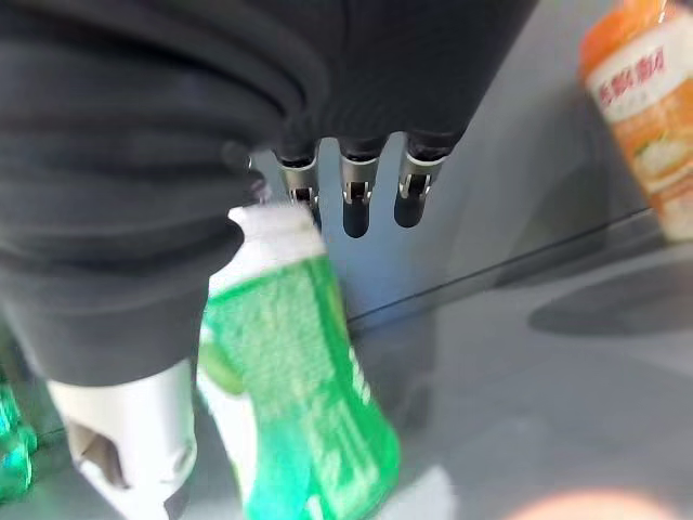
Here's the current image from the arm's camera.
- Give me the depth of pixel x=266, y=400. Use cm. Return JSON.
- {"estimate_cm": 10}
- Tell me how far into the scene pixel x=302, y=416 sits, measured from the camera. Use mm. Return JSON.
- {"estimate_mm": 105}
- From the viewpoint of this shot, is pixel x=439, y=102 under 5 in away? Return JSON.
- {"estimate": true}
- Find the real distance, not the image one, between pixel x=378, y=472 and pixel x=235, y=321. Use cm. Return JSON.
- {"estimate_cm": 7}
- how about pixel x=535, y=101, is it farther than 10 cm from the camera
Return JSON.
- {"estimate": true}
